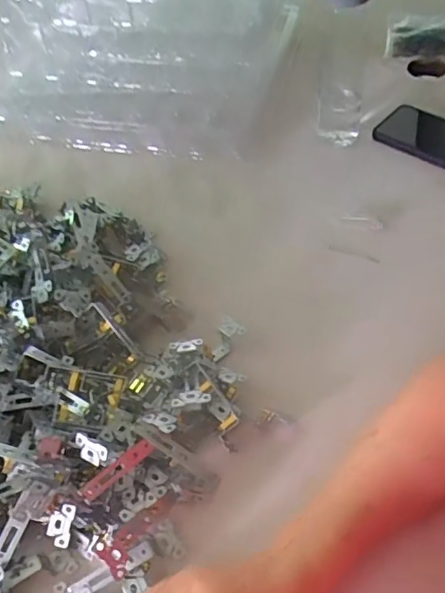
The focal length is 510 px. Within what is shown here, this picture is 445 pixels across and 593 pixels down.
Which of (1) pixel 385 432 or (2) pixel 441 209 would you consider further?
(2) pixel 441 209

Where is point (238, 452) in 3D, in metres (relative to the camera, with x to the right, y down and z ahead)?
(0.016, 0.146, 0.450)

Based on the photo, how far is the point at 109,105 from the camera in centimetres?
75.9

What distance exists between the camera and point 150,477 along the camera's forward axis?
42.6 centimetres

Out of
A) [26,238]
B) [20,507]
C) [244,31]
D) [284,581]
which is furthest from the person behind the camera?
[244,31]

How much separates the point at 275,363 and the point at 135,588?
242 millimetres

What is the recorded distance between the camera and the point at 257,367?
19.63 inches

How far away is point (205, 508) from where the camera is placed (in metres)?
0.419

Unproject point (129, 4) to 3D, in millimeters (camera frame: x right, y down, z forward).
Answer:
(-98, -313, 653)

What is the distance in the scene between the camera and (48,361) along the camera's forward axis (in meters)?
0.477

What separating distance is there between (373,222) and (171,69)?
0.319m

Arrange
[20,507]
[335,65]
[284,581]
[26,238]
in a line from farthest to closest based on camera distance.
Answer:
[335,65] > [26,238] > [20,507] > [284,581]

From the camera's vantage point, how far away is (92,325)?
1.764 ft

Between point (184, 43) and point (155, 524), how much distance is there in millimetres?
558

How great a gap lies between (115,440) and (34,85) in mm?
545

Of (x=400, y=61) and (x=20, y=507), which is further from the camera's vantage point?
(x=400, y=61)

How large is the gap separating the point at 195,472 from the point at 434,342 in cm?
30.4

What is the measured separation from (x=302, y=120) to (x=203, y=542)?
569 millimetres

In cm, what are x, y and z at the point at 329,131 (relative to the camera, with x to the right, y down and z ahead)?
(15.5, -22.0, 75.4)

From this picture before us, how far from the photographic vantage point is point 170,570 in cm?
37.9

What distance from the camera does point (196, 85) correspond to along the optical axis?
722 mm

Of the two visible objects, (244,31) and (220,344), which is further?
(244,31)

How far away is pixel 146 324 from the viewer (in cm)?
55.6
